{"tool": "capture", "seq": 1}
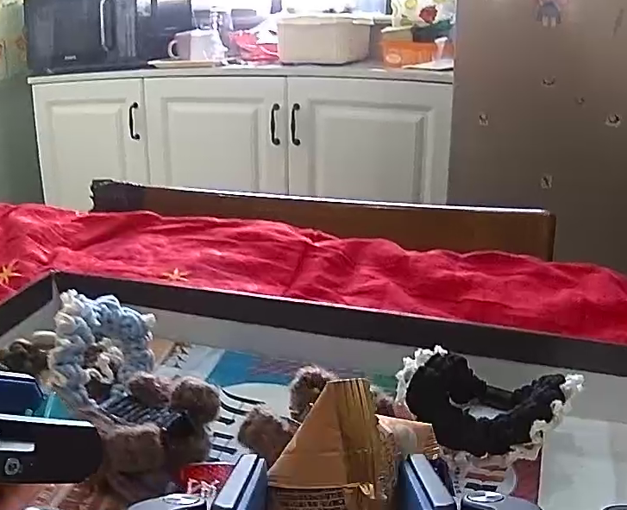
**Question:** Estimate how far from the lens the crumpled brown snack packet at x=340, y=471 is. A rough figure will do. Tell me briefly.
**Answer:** 13 centimeters, roughly.

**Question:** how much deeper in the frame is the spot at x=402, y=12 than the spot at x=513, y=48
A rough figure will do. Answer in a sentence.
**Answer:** My estimate is 58 centimeters.

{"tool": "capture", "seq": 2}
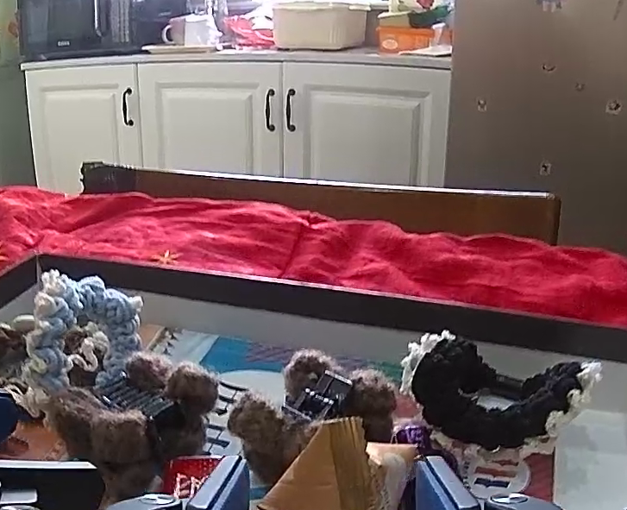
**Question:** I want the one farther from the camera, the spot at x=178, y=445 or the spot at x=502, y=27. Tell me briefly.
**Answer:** Probably the spot at x=502, y=27.

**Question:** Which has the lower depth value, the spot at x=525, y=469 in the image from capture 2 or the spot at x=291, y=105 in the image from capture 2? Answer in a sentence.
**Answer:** The spot at x=525, y=469 in the image from capture 2 is nearer the lens.

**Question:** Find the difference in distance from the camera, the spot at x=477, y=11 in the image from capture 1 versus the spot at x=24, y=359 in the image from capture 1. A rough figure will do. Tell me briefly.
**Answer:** 82 centimeters more distance.

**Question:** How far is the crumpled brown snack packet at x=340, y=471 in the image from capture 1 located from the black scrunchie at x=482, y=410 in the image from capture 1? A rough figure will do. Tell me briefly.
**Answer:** Close to 13 centimeters.

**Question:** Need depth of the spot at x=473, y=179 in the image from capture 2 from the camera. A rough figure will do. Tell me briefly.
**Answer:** About 122 centimeters from the camera.

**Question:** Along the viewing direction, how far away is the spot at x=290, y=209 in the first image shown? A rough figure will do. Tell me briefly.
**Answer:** Roughly 61 centimeters from the viewpoint.

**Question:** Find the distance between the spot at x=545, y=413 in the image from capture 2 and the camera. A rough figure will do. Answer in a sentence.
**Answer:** It's roughly 20 centimeters from the lens.

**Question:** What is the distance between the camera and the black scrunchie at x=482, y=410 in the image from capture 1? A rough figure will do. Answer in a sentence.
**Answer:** It's about 24 centimeters away.

